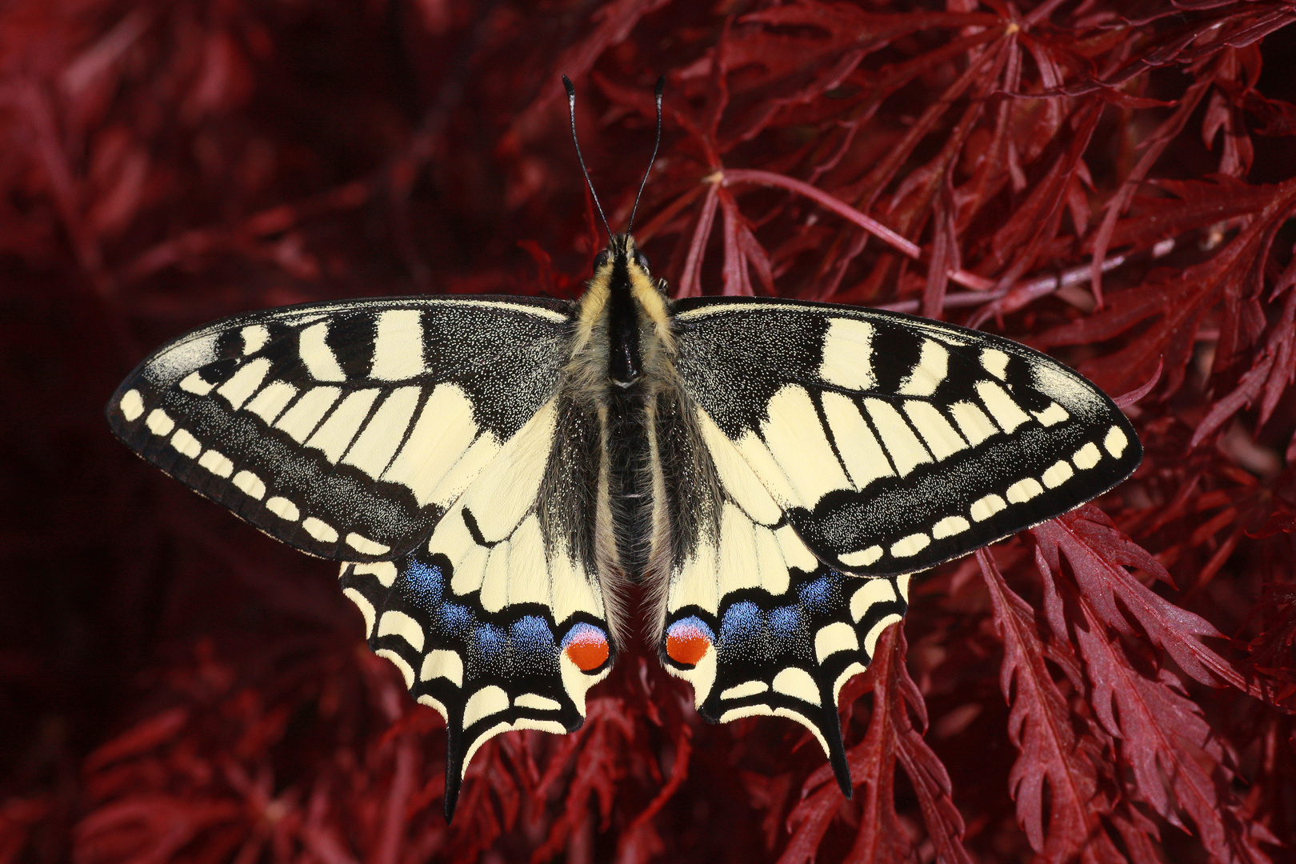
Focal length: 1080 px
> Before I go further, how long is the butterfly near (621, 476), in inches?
2.8 in.
